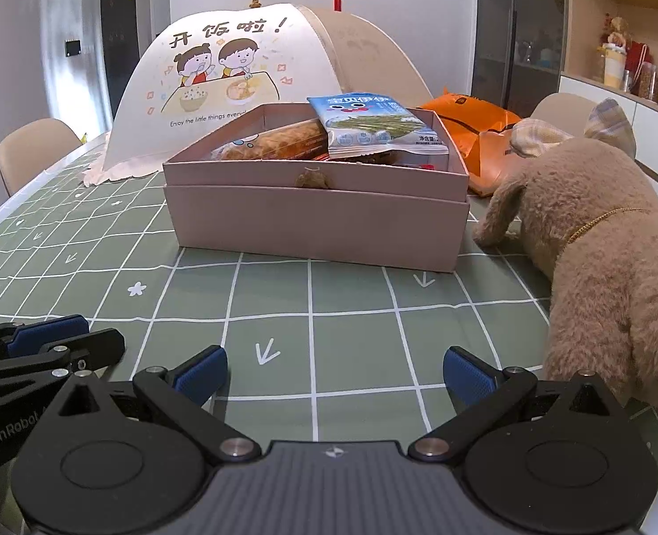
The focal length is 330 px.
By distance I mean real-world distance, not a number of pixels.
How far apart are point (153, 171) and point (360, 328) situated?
34.7cm

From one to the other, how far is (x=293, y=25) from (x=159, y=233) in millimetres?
339

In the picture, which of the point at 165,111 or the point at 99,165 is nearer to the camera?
the point at 165,111

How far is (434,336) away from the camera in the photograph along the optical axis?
0.530 ft

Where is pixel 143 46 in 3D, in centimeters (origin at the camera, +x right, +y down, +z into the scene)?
(-226.7, -268.7, 287.2)

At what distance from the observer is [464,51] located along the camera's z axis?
155.4 centimetres

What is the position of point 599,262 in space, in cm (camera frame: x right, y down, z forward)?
(11.7, -0.3, 10.7)

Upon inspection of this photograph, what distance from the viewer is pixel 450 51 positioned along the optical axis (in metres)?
1.56

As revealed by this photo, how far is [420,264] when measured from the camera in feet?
0.66

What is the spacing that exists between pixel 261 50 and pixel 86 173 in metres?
0.30

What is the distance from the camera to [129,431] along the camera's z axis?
52 millimetres

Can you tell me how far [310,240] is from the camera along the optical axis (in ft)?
0.68

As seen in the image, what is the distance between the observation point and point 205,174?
191mm

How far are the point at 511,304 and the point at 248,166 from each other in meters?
0.18

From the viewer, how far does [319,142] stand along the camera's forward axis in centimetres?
27.0

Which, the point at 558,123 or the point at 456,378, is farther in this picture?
the point at 558,123

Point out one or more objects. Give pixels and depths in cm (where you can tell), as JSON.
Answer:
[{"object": "wrapped pastry roll", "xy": [282, 143], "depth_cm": 24.2}, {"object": "pink cardboard box", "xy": [317, 220], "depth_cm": 19.7}, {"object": "tan plush dog", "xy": [605, 247], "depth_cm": 10.8}, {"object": "orange snack bag", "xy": [468, 121], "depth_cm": 29.3}, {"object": "green tablecloth", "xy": [353, 327], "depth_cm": 16.8}, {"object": "domed mesh food cover", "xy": [224, 83]}]

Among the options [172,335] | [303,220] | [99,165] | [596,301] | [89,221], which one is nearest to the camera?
[596,301]
